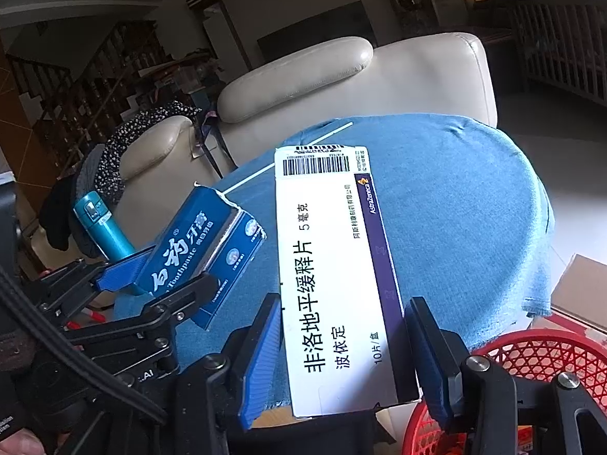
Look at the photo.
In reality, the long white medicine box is 4.5 cm wide.
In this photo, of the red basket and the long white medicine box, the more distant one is the red basket.
